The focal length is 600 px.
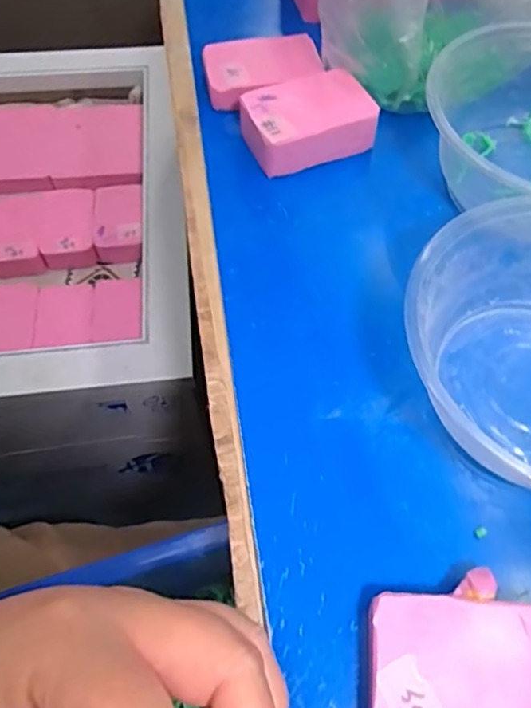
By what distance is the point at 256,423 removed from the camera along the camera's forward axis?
27.5 cm

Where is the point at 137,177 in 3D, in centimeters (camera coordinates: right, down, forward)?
(-12.1, -17.4, 57.7)

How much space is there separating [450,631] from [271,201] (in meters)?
0.23

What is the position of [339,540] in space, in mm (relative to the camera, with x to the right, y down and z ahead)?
(31, 75, 252)

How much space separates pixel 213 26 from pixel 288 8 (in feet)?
0.20

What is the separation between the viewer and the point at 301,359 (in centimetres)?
28.9

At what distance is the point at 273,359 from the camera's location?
291mm

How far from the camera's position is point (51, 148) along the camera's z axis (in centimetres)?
59.6

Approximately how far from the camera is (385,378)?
0.929 ft

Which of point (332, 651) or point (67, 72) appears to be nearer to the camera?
point (332, 651)

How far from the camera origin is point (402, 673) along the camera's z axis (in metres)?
0.21

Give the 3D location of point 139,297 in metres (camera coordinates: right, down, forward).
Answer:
(-0.102, -0.050, 0.503)

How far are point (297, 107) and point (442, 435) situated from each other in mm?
198

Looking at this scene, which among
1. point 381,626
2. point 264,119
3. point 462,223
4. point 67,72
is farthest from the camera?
point 67,72

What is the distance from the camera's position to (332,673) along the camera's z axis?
23.0 cm

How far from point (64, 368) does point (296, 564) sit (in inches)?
10.95

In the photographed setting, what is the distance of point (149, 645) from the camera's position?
0.570 feet

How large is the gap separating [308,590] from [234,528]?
39 millimetres

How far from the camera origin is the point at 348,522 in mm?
255

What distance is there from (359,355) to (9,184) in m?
0.44

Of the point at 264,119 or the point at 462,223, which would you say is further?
the point at 264,119

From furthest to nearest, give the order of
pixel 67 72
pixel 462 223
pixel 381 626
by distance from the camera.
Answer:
pixel 67 72
pixel 462 223
pixel 381 626
